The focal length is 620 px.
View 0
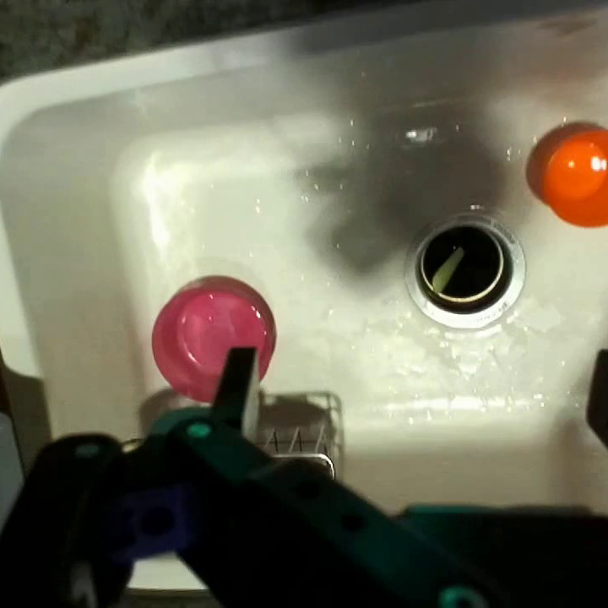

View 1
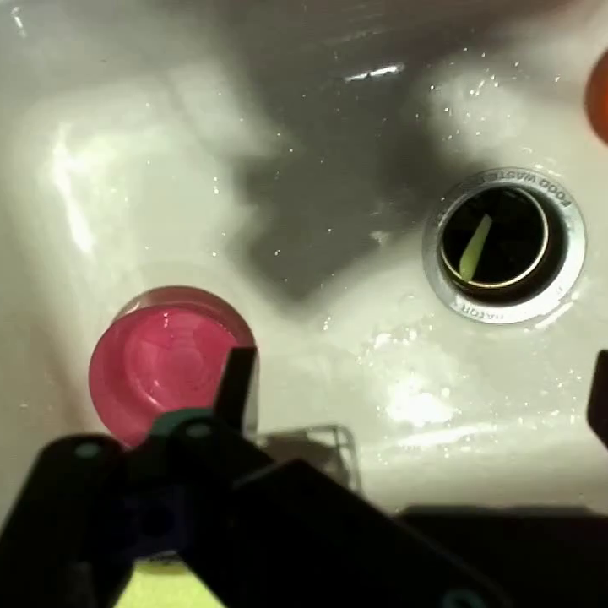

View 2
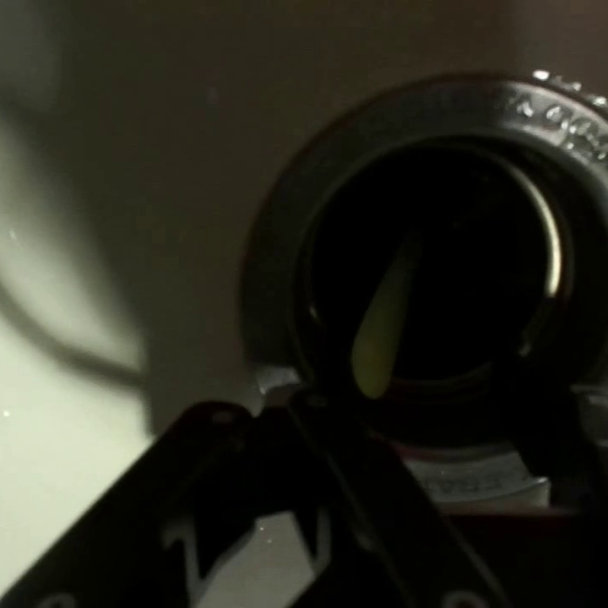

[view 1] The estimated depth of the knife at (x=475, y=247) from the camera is 45cm.
